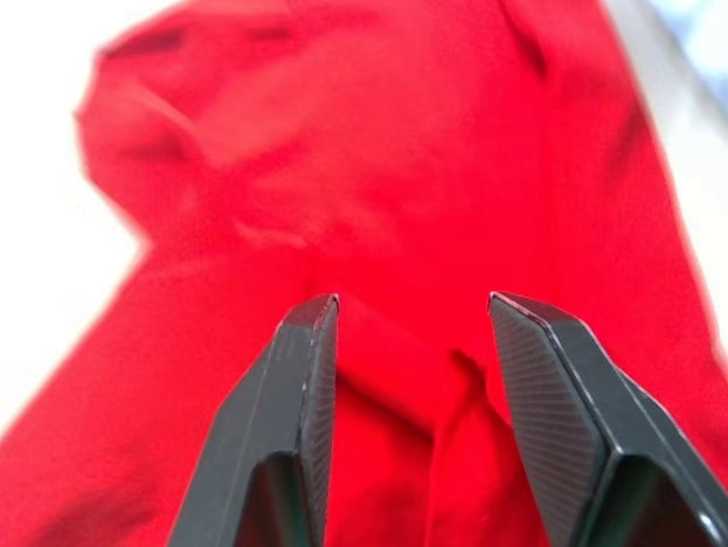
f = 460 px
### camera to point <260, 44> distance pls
Maybe 21.1 centimetres.

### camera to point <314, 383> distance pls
Maybe 6.7 centimetres.

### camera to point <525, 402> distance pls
Maybe 7.8 centimetres.

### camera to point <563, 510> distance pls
Maybe 6.6 centimetres.

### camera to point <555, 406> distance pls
Maybe 6.7 centimetres.

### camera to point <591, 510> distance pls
Maybe 6.1 centimetres.

